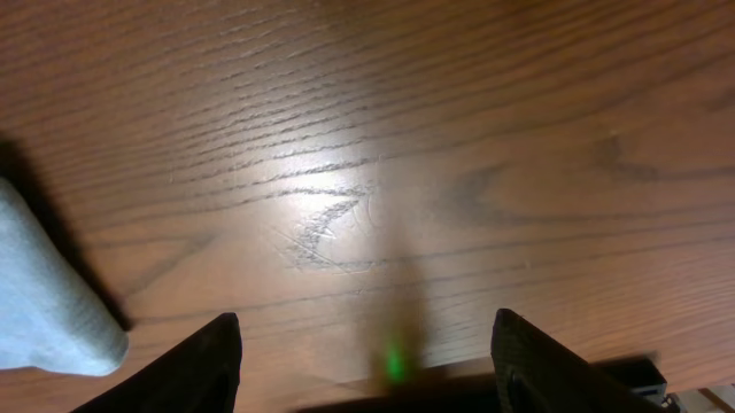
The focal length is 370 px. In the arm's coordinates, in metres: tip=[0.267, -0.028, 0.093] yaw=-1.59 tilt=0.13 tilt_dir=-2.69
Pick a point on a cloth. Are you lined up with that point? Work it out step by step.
Cloth: at (62, 336)
Going straight down, the gripper lands at: (353, 163)
Error right in the picture: about -0.164 m
Error up in the picture: about -0.090 m
Picture right, in the arm's axes = (cos(yaw), sin(yaw)) = (cos(-1.59), sin(-1.59)) = (-0.019, -1.000)
Picture up, in the arm's axes = (-sin(yaw), cos(yaw)) = (1.000, -0.019)
Move = error right * picture right + error up * picture up = -0.164 * (-0.019, -1.000) + (-0.090) * (1.000, -0.019) = (-0.087, 0.166) m
New position = tip + move = (0.267, -0.028) + (-0.087, 0.166) = (0.180, 0.138) m
Distance to move = sqrt((-0.087)^2 + 0.166^2) = 0.187 m
Lined up (within 0.02 m)? 0.187 >= 0.02, so no
